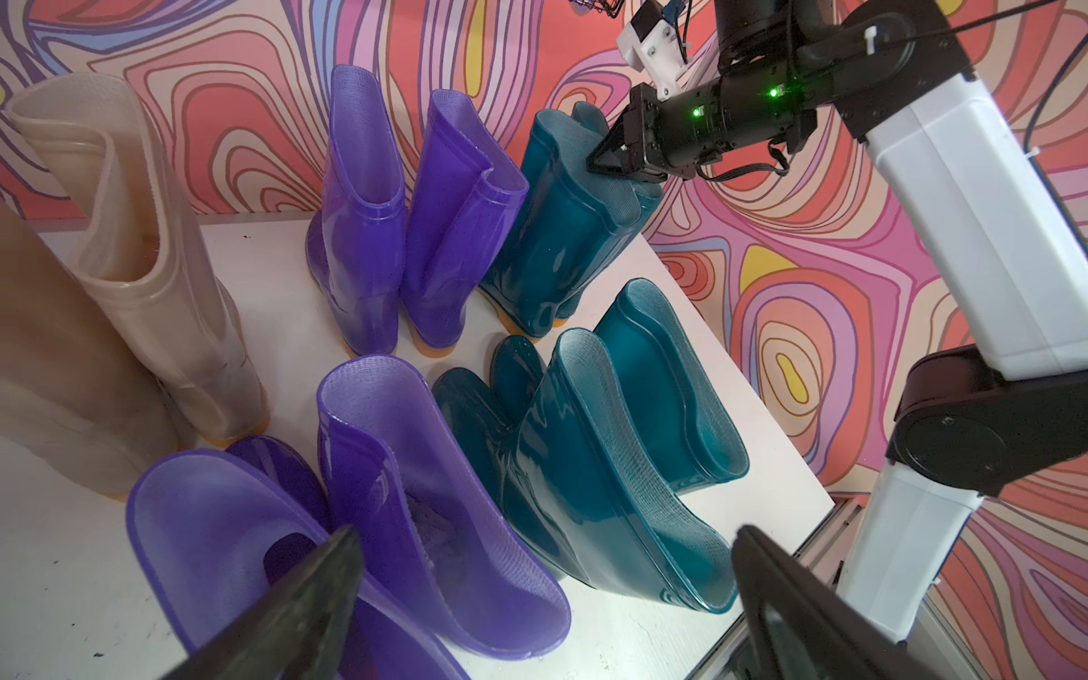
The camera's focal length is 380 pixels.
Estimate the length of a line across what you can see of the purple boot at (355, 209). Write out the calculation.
True span ≈ 27.0 cm
Endpoints: (350, 349), (362, 69)
Span in pixels = √((362 − 350)² + (349 − 69)²) = 280 px
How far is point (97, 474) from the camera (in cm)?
28.3
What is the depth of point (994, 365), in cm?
26.4
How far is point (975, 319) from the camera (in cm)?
26.2
